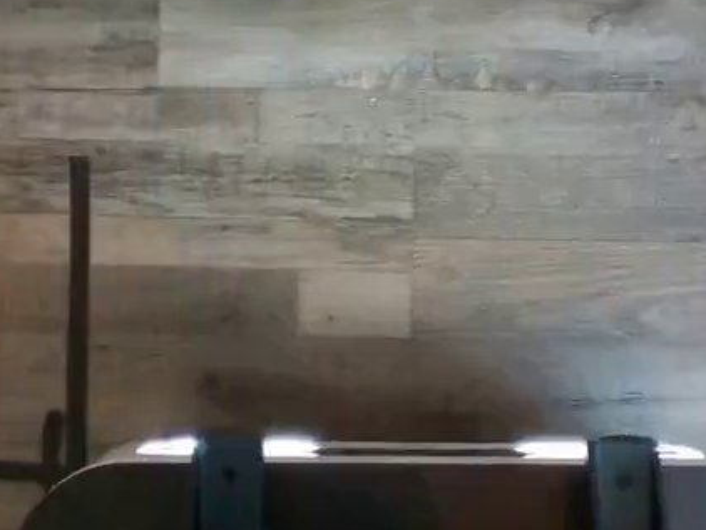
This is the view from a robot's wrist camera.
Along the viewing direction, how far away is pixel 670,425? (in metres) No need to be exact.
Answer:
0.94 metres
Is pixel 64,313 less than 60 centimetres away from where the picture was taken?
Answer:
no
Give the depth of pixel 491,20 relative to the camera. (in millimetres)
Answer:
962 millimetres
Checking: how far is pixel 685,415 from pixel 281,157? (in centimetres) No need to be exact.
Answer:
45 centimetres
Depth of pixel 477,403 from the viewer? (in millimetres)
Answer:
947 millimetres
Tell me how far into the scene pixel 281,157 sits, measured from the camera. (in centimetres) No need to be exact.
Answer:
96 centimetres
